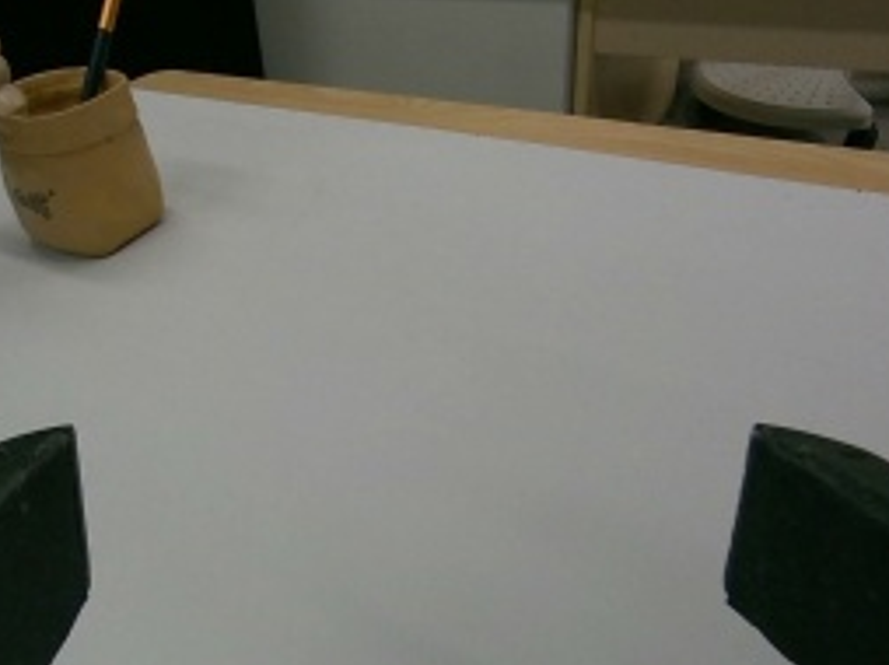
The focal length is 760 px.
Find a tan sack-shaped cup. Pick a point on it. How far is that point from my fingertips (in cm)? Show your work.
Where the fingertips would meet: at (397, 471), depth: about 11.2 cm
Tan sack-shaped cup: at (78, 169), depth: about 37.0 cm
Forward = object depth - fingertip depth = 37.0 - 11.2 = 25.8 cm
Right of the fingertips: about -13.5 cm
Down from the fingertips: about -12.8 cm
Distance = sqrt(forward^2 + right^2 + down^2) = sqrt(25.8^2 + (-13.5)^2 + (-12.8)^2) = 31.8 cm
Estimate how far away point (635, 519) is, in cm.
22.5
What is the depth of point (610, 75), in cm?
148.8
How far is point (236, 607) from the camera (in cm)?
22.1
